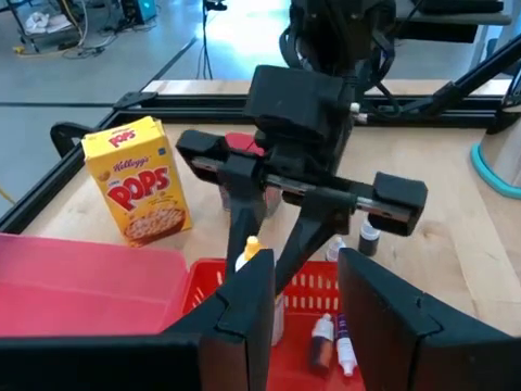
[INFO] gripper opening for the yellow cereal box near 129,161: 7 cm
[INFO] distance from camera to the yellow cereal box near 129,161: 32 cm
